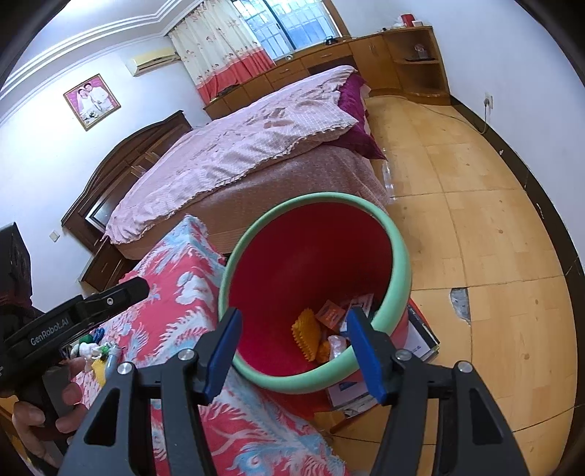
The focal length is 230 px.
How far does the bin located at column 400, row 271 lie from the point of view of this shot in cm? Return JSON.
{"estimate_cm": 17.1}
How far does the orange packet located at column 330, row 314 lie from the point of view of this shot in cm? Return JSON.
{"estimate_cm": 41.6}
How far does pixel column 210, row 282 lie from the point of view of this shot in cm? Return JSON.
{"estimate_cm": 30.8}
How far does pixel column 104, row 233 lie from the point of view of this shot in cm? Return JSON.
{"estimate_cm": 147.5}
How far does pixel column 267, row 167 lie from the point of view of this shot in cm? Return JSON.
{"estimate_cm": 65.6}
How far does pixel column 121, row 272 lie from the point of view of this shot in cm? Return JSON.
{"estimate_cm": 149.0}
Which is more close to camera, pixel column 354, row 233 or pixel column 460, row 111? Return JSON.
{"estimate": "pixel column 354, row 233"}
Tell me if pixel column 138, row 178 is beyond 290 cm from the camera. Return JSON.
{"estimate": false}
